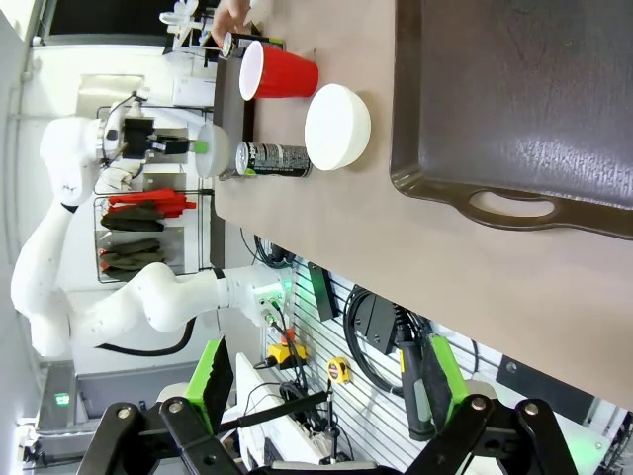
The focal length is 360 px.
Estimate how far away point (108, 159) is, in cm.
60.4
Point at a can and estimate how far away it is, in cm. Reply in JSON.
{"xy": [255, 158], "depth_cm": 51.8}
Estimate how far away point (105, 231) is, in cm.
358.3
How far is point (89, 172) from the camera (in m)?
0.593
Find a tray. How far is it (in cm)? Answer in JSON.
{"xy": [519, 84], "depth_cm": 26.0}
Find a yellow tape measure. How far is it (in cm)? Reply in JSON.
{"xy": [339, 373], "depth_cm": 77.6}
